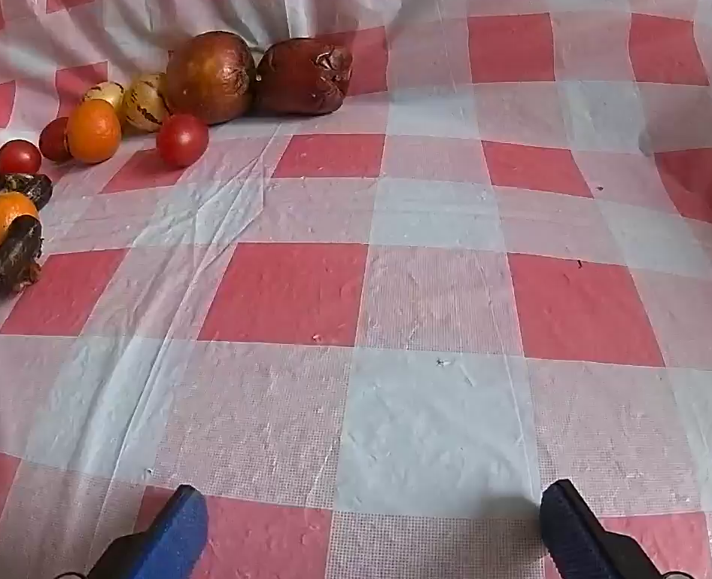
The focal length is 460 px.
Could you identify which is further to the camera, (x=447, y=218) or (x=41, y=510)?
(x=447, y=218)

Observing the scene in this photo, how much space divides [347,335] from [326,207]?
0.262ft

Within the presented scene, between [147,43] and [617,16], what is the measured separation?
1.097ft

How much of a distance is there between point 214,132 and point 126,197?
0.081 meters

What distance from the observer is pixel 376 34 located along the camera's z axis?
29.2cm

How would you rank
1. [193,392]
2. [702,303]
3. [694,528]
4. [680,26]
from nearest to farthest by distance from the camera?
1. [694,528]
2. [193,392]
3. [702,303]
4. [680,26]

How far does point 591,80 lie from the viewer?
25.8 centimetres

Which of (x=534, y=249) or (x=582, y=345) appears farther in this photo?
(x=534, y=249)

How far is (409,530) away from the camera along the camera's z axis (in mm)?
108

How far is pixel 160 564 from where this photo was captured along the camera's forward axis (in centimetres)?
7.9

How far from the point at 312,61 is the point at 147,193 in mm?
127

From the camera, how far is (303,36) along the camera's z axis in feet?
0.975

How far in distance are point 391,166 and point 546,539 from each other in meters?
0.194

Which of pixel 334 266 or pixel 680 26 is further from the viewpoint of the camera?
pixel 680 26

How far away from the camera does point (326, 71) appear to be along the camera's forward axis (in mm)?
269

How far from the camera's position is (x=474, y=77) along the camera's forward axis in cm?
28.4

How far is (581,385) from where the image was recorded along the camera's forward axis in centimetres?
13.8

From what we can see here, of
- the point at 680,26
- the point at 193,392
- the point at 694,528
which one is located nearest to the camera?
the point at 694,528

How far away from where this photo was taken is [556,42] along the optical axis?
0.258m

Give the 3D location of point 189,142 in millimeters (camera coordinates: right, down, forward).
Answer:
(-98, -90, 257)

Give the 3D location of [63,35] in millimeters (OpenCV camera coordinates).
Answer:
(-239, -222, 287)

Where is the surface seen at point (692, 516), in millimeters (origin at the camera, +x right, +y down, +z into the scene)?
(101, 63, 100)
